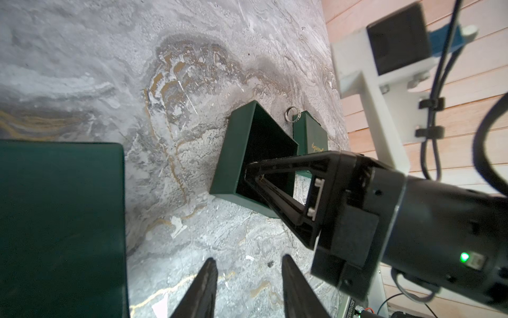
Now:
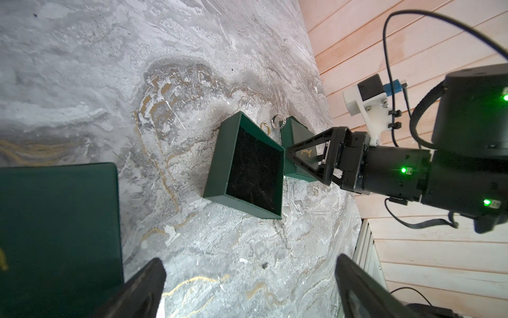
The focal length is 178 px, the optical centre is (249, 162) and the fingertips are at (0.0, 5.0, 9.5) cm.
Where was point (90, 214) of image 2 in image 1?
[91, 200]
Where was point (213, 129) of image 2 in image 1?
[226, 117]
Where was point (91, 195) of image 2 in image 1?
[93, 179]
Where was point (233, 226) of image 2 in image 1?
[241, 221]
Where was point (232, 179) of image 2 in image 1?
[243, 174]
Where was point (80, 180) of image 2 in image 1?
[81, 161]
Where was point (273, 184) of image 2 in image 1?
[283, 181]
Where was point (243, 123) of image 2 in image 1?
[256, 113]
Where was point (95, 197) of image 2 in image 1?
[98, 181]
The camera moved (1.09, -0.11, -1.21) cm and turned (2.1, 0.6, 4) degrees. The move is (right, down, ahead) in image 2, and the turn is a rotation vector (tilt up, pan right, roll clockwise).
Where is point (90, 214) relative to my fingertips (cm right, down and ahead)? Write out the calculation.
In image 1: (91, 200)
Lens distortion: small
Corrected for the turn = (91, 200) rotated by (-2.1, -0.6, -4) degrees = (89, 219)
Parallax in y = 219 - 214 = 5 px, too small to triangulate
Depth ≈ 8.0 cm
Right of the camera = (x - centre x) * depth / focal length = (90 - 249) * 8.0 / 178 = -7.1 cm
Down from the camera = (y - centre y) * depth / focal length = (214 - 162) * 8.0 / 178 = 2.3 cm
Offset = (right, down, depth) - fingertips = (-7.1, 2.3, 8.0) - (0.0, 5.0, 9.5) = (-7.1, -2.7, -1.5) cm
Is that point where the fingertips would close? no
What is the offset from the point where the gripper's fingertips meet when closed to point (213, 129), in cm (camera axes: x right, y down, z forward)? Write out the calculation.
In image 1: (226, 117)
Lens distortion: small
Corrected for the turn = (226, 117) rotated by (-2.1, -0.6, -4) degrees = (221, 126)
Parallax in x = 221 - 213 = 8 px, too small to triangulate
Depth ≈ 18.6 cm
Right of the camera ≈ -3.8 cm
Down from the camera ≈ -3.2 cm
Offset = (right, down, depth) - fingertips = (-3.8, -3.2, 18.6) - (0.0, 5.0, 9.5) = (-3.8, -8.2, 9.1) cm
Is that point where the fingertips would close? no
